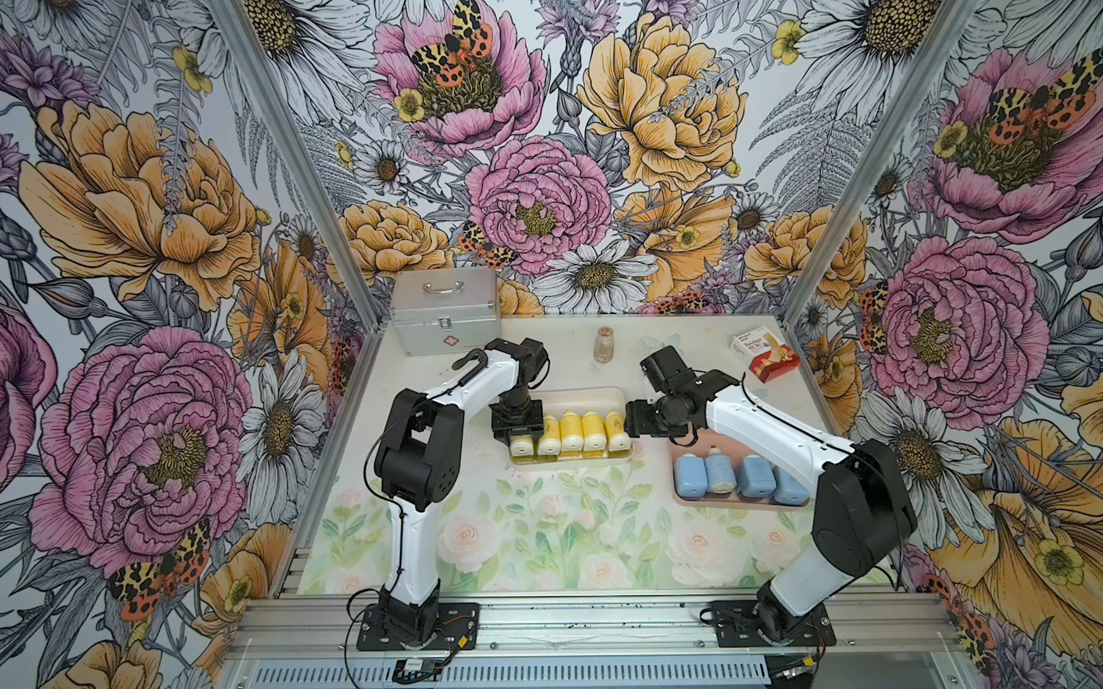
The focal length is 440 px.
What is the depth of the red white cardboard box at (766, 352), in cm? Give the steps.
Physical size ≈ 14.5 cm
Endpoints: (748, 329), (783, 375)
Apparent size = √((783 - 748)² + (375 - 329)²) = 58 px
Depth = focal length × physical size / apparent size = 440 × 14.5 / 58 = 110.0 cm
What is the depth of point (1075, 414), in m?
0.574
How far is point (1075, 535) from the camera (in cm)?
57.5
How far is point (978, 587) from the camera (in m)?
0.713
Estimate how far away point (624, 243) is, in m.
1.095
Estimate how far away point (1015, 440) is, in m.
0.651
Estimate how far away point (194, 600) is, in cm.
66.9
